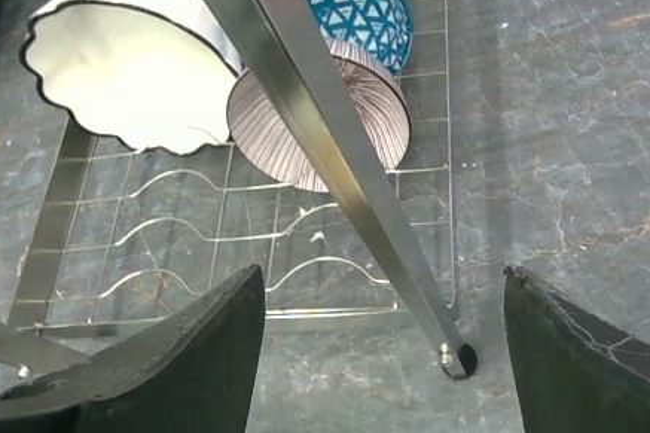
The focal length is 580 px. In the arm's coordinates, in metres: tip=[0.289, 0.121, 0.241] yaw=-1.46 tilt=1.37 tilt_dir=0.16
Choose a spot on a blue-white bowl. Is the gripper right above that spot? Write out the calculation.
Blue-white bowl: at (357, 3)
Spot straight below the gripper: (470, 420)
Offset right in the image ≈ -0.046 m
Offset up in the image ≈ 0.247 m
Image right, in the arm's axes = (cos(yaw), sin(yaw)) = (cos(-1.46), sin(-1.46)) = (0.111, -0.994)
Image up, in the arm's axes = (-sin(yaw), cos(yaw)) = (0.994, 0.111)
Move = offset right * image right + offset up * image up = -0.046 * (0.111, -0.994) + 0.247 * (0.994, 0.111) = (0.240, 0.073) m
New position = tip + move = (0.289, 0.121) + (0.240, 0.073) = (0.529, 0.194) m
Length of the move = sqrt(0.240^2 + 0.073^2) = 0.251 m
Lined up (within 0.02 m)? 0.251 >= 0.02, so no
